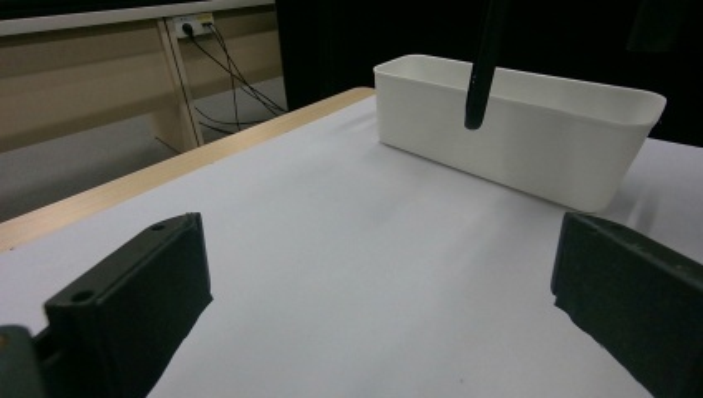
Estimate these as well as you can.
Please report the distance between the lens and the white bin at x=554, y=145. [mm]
Roughly 324 millimeters from the viewpoint.
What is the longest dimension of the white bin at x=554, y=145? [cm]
25.8 centimeters, roughly.
